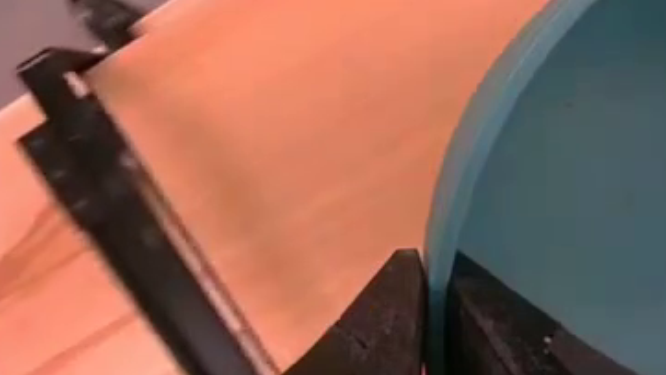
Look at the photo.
Please identify which of the spot at column 91, row 274 and the spot at column 484, row 188 is nearest the camera.
The spot at column 484, row 188 is closer.
Please identify which of the spot at column 543, row 179 and the spot at column 598, row 361 is nearest the camera.
The spot at column 598, row 361 is closer.
Please identify which of the spot at column 641, row 166 and the spot at column 462, row 160 is nearest the camera.
The spot at column 462, row 160 is closer.
How far apart are the spot at column 543, row 179 and the spot at column 91, row 274 in real space, point to point in mm? No need to be exact.
Estimated: 311 millimeters.
Now find how far the spot at column 149, row 324 is from the spot at column 598, row 361. Measure in mm. No need to be exact.
Roughly 328 millimeters in a straight line.
